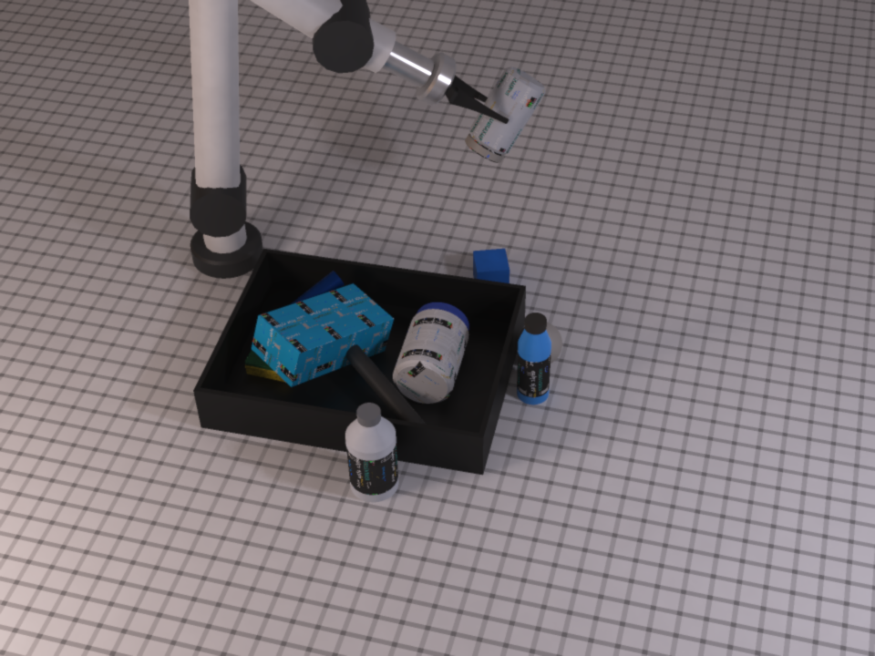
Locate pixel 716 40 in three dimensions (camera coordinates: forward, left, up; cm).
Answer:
(258.6, -52.5, 54.0)

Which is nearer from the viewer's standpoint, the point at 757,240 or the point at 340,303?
the point at 340,303

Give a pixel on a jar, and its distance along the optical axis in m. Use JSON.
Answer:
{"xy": [509, 105], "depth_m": 1.997}

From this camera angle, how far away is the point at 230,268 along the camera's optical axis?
2114 mm

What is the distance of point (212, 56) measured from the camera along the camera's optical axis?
1878 mm

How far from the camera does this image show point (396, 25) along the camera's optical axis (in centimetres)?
264.8

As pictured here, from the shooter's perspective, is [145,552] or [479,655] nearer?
[479,655]

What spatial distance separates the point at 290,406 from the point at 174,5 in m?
1.20

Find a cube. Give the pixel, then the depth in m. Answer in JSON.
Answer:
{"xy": [491, 265], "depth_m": 2.067}

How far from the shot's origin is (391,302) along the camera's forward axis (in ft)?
6.80

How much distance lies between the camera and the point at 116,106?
2.47m

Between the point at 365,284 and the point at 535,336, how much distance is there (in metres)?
0.33

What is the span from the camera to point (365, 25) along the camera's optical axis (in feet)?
6.21

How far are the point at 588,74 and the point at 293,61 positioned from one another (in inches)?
21.51

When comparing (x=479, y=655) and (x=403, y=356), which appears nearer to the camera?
(x=479, y=655)

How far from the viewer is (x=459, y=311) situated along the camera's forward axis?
6.429ft

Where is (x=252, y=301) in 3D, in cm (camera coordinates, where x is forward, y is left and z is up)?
(202.5, 27.3, 4.0)

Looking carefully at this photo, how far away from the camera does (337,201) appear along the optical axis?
7.423 ft

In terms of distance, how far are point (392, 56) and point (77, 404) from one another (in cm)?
66.4
